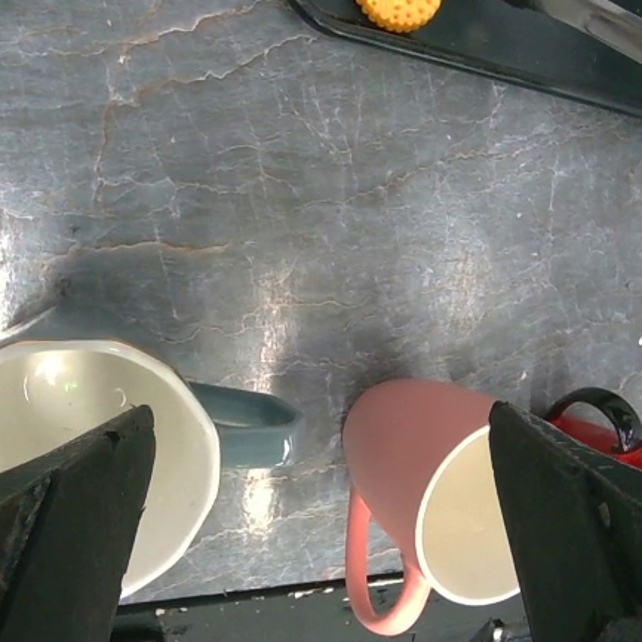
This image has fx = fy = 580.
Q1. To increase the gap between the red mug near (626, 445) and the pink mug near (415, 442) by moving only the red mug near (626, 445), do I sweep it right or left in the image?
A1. right

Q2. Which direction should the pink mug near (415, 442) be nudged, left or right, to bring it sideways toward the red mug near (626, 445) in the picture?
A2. right

